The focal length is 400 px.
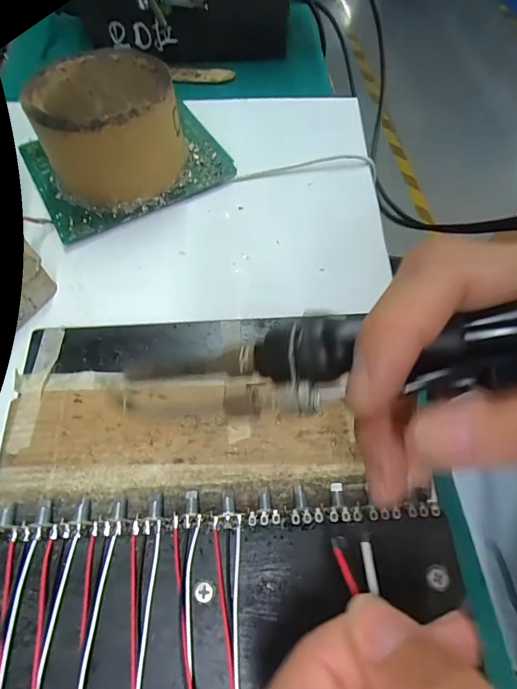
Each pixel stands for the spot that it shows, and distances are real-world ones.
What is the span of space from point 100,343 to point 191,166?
0.527 ft

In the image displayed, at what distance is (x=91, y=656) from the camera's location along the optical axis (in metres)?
0.151

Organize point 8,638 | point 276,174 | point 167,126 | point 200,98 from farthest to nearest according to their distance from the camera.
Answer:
point 200,98
point 276,174
point 167,126
point 8,638

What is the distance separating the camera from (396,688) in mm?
90

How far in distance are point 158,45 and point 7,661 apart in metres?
0.448

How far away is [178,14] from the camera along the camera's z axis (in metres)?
0.341

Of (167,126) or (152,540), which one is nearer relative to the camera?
(152,540)

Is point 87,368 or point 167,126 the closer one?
point 87,368

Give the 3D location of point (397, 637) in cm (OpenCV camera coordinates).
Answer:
(3.4, 7.3, 10.0)

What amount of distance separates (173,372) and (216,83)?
28.5 centimetres

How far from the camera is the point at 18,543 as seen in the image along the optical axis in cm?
17.0

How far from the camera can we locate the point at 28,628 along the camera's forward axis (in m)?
0.157

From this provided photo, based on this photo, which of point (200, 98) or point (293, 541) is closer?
point (293, 541)

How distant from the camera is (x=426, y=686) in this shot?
87 millimetres

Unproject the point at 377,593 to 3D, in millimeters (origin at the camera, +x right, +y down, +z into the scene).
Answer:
(33, 70, 114)

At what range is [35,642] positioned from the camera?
0.505 feet

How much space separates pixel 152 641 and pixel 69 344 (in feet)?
0.506

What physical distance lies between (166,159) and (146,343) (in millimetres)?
140

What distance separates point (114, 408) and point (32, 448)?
0.043 meters

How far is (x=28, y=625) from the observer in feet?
0.517

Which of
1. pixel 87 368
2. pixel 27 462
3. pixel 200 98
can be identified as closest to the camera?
pixel 27 462

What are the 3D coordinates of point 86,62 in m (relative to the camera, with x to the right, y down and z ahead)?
(-0.120, -0.197, 0.283)

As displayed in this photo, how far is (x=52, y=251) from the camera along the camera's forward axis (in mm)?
275
